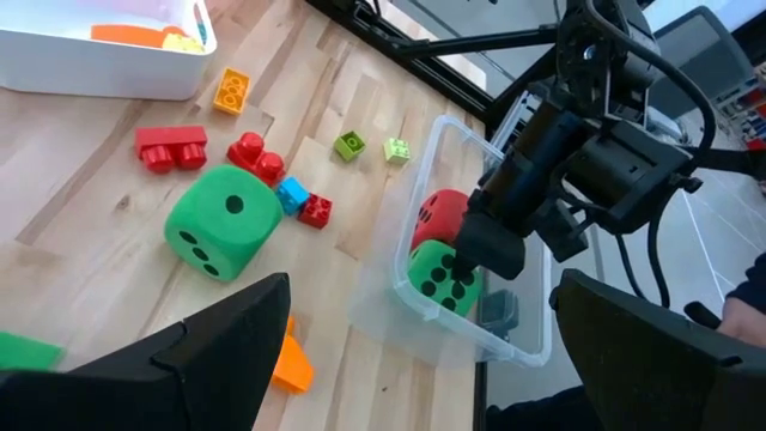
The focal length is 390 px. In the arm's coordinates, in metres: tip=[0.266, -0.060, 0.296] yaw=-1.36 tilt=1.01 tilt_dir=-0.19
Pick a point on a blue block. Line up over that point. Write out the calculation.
Blue block: pixel (291, 192)
Where the gripper would land: (212, 398)
Error right in the image ≈ 0.033 m
Error up in the image ≈ 0.212 m
Image right, in the arm's axes = (cos(yaw), sin(yaw)) = (cos(-1.36), sin(-1.36)) = (0.209, -0.978)
Image up, in the arm's axes = (-sin(yaw), cos(yaw)) = (0.978, 0.209)
Move = error right * image right + error up * image up = 0.033 * (0.209, -0.978) + 0.212 * (0.978, 0.209) = (0.214, 0.012) m
Target = tip + move = (0.266, -0.060) + (0.214, 0.012) = (0.480, -0.048) m
Distance to move = sqrt(0.214^2 + 0.012^2) = 0.214 m
Lined up to begin with (within 0.02 m)? 0.214 >= 0.02, so no
